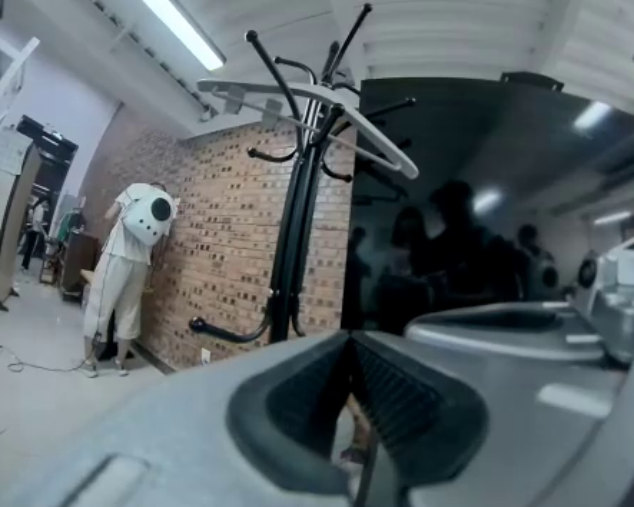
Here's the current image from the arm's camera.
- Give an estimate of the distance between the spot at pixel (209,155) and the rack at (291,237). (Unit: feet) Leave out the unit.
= 6.8
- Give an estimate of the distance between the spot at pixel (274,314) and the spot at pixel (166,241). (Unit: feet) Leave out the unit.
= 6.9
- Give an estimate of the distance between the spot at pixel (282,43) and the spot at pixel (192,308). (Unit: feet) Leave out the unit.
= 7.5
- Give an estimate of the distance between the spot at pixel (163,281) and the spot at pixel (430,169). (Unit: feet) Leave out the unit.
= 7.4
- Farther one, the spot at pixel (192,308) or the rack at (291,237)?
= spot at pixel (192,308)
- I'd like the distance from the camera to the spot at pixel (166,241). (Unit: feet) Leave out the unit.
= 6.3
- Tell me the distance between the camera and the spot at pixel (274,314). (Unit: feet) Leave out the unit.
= 1.2
